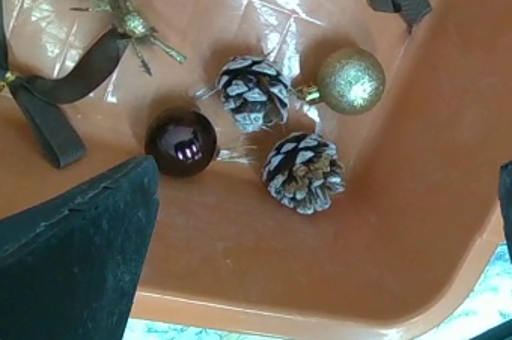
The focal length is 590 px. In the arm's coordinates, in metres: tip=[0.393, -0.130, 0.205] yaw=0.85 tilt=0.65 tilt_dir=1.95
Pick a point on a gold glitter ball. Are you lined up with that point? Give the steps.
Gold glitter ball: at (351, 78)
Going straight down, the gripper lands at: (214, 32)
Gap right in the picture: about 0.071 m
Gap up in the picture: about -0.025 m
Picture right, in the arm's axes = (cos(yaw), sin(yaw)) = (cos(0.85), sin(0.85)) = (0.660, 0.751)
Picture up, in the arm's axes = (-sin(yaw), cos(yaw)) = (-0.751, 0.660)
Move = gap right * picture right + gap up * picture up = 0.071 * (0.660, 0.751) + (-0.025) * (-0.751, 0.660) = (0.066, 0.037) m
Target = tip + move = (0.393, -0.130) + (0.066, 0.037) = (0.459, -0.093) m
Distance to move = sqrt(0.066^2 + 0.037^2) = 0.076 m
Lined up (within 0.02 m)? 0.076 >= 0.02, so no
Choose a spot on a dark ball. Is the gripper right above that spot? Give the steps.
Dark ball: at (181, 139)
Going straight down, the gripper lands at: (214, 32)
Gap right in the picture: about -0.024 m
Gap up in the picture: about -0.047 m
Picture right, in the arm's axes = (cos(yaw), sin(yaw)) = (cos(0.85), sin(0.85)) = (0.660, 0.751)
Picture up, in the arm's axes = (-sin(yaw), cos(yaw)) = (-0.751, 0.660)
Move = gap right * picture right + gap up * picture up = -0.024 * (0.660, 0.751) + (-0.047) * (-0.751, 0.660) = (0.019, -0.049) m
Target = tip + move = (0.393, -0.130) + (0.019, -0.049) = (0.412, -0.179) m
Distance to move = sqrt(0.019^2 + (-0.049)^2) = 0.053 m
Lined up (within 0.02 m)? 0.053 >= 0.02, so no
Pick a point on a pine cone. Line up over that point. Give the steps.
Pine cone: at (304, 170)
Going straight down, the gripper lands at: (214, 32)
Gap right in the picture: about 0.041 m
Gap up in the picture: about -0.073 m
Picture right, in the arm's axes = (cos(yaw), sin(yaw)) = (cos(0.85), sin(0.85)) = (0.660, 0.751)
Picture up, in the arm's axes = (-sin(yaw), cos(yaw)) = (-0.751, 0.660)
Move = gap right * picture right + gap up * picture up = 0.041 * (0.660, 0.751) + (-0.073) * (-0.751, 0.660) = (0.082, -0.017) m
Target = tip + move = (0.393, -0.130) + (0.082, -0.017) = (0.475, -0.147) m
Distance to move = sqrt(0.082^2 + (-0.017)^2) = 0.084 m
Lined up before moving (within 0.02 m)? 0.084 >= 0.02, so no
